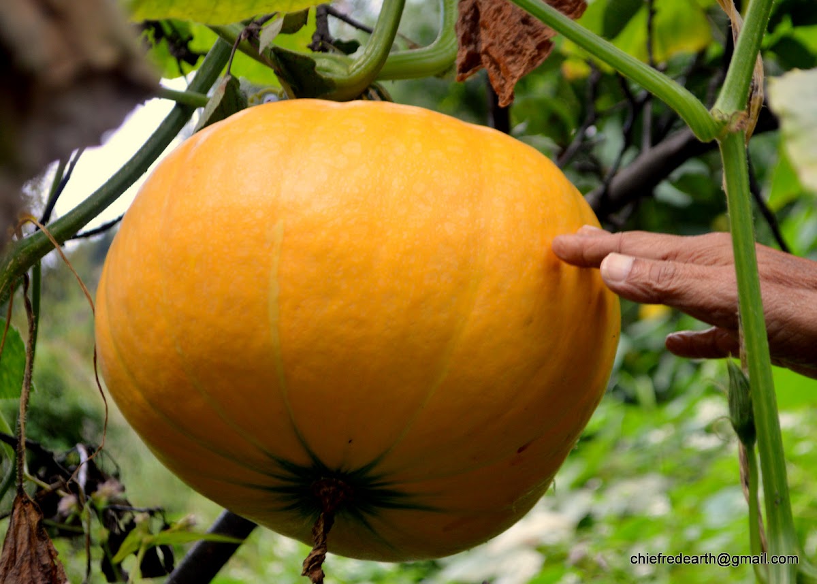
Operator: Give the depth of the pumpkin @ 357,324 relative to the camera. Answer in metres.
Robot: Close to 0.607 metres.
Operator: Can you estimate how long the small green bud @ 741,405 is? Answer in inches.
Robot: It measures roughly 1.6 inches.
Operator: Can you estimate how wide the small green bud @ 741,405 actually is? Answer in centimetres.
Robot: Approximately 1.0 centimetres.
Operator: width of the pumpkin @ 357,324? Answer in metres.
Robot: 0.251 metres wide.
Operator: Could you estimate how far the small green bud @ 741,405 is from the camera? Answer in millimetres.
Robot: Close to 582 millimetres.
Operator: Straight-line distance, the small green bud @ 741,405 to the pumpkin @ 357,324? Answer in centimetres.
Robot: Somewhere around 18.1 centimetres.
